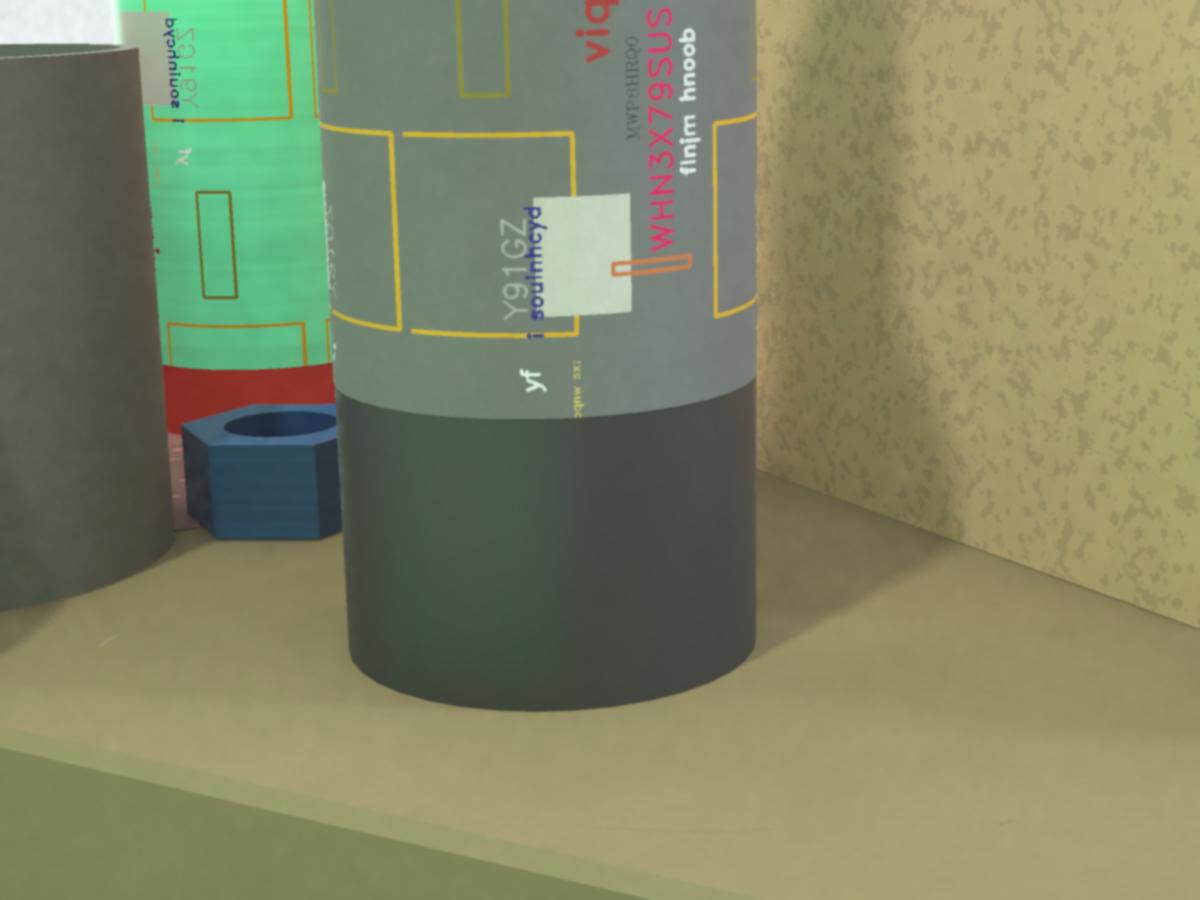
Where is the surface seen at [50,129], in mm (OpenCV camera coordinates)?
(-83, -49, 298)

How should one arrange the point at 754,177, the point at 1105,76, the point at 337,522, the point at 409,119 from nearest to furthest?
1. the point at 409,119
2. the point at 754,177
3. the point at 1105,76
4. the point at 337,522

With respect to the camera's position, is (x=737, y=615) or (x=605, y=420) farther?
(x=737, y=615)

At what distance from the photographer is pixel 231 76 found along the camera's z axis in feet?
1.30

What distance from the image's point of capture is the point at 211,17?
39.5 centimetres

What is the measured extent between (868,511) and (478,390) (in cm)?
12.1

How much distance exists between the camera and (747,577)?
0.28 meters

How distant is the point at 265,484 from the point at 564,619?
0.10 metres

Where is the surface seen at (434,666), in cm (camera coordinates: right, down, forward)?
(-2.2, 2.9, 26.4)

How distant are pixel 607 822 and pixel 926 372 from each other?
5.21 inches

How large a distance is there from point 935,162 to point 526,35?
0.348 ft

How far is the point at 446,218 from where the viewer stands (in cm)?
24.8

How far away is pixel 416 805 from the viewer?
9.18 inches

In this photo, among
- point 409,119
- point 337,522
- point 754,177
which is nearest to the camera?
point 409,119

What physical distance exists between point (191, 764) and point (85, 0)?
180.31 inches

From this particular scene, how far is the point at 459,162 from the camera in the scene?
24.5 cm

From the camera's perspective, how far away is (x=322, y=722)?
0.851 feet

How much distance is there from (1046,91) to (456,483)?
0.373 feet

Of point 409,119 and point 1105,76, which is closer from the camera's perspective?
point 409,119

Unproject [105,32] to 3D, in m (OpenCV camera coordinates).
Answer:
(-1.138, -0.961, 4.523)

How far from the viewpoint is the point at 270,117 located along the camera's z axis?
40.1 cm

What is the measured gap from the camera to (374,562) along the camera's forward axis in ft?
0.88

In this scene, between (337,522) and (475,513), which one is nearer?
(475,513)
